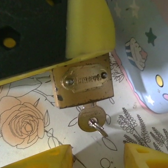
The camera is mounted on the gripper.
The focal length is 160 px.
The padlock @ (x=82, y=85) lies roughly 0.043 m from the fingertips.
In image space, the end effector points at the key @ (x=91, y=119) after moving up.
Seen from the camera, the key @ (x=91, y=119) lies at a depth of 0.096 m.
